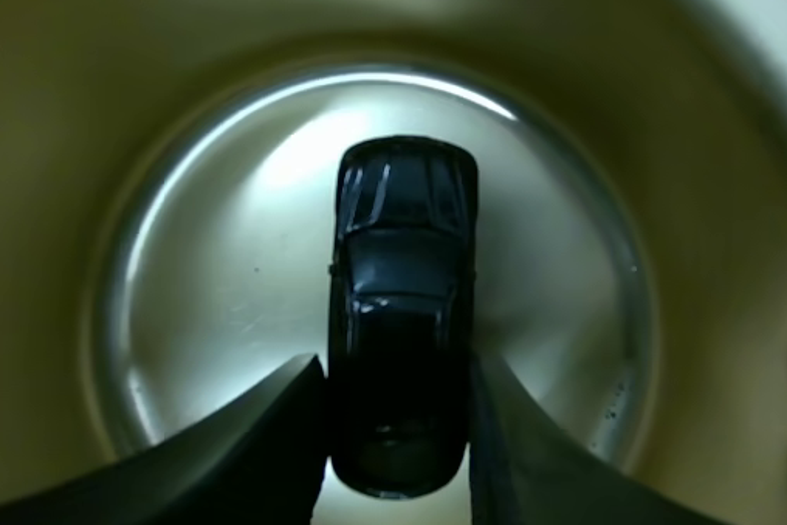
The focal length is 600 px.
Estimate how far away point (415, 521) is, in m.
0.143
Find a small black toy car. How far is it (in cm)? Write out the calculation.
Location: (403, 304)
Opposite edges: (395, 498), (406, 139)
Size in pixels = sqrt((406 - 395)^2 + (498 - 139)^2) = 359 px
Physical size ≈ 6.6 cm
Distance from the camera = focal length * physical size / size in pixels = 600 * 6.6 / 359 = 11.0 cm
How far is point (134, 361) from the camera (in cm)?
14.3
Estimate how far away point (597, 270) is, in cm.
13.7
